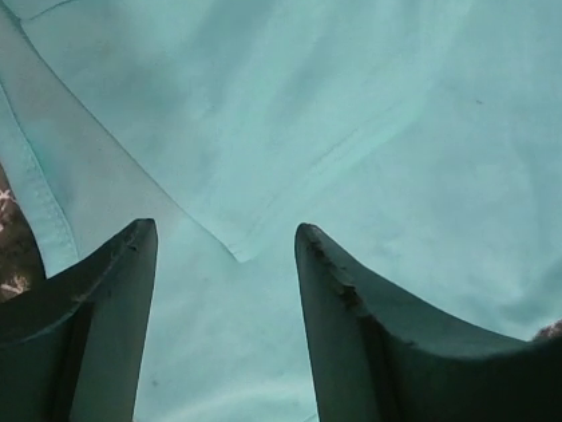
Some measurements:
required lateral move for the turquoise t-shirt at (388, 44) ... right
